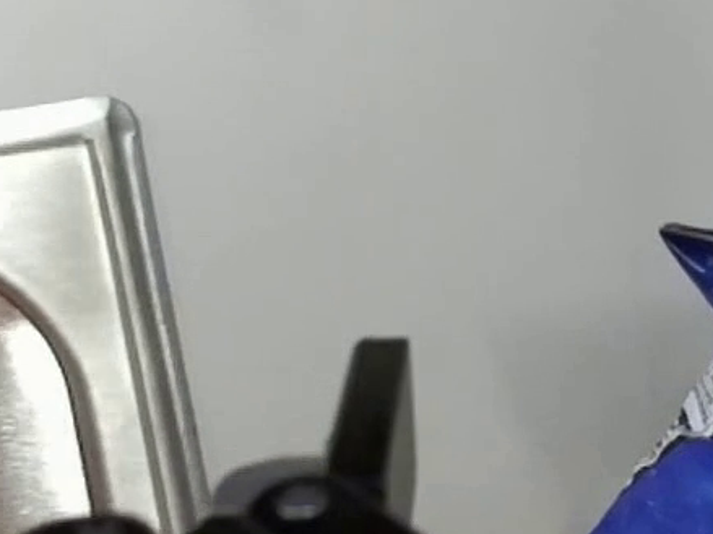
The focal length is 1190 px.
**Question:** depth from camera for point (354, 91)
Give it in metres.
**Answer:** approximately 0.31 m

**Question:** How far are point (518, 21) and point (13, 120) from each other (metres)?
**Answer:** approximately 0.14 m

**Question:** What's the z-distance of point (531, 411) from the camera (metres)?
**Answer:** approximately 0.32 m

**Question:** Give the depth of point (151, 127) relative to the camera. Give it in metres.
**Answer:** approximately 0.33 m

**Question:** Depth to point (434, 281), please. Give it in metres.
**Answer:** approximately 0.32 m

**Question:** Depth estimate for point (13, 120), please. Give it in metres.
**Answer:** approximately 0.34 m

